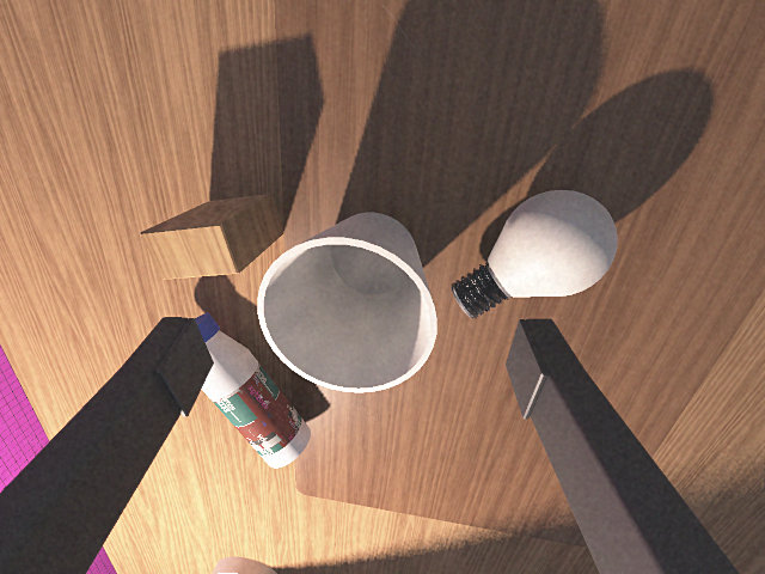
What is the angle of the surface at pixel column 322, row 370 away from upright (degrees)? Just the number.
9

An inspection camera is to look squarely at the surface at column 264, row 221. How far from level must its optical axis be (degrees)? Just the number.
0

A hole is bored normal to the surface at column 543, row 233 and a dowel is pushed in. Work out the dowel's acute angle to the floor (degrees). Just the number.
48

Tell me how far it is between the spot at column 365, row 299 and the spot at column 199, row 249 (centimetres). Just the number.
10.6

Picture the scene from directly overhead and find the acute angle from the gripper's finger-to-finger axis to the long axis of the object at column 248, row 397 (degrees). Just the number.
63

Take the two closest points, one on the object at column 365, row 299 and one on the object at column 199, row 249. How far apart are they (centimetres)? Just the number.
2.1

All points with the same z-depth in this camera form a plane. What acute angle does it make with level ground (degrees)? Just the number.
29

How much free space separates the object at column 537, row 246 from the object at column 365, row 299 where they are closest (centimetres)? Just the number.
1.7

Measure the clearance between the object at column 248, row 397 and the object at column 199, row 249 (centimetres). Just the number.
5.4

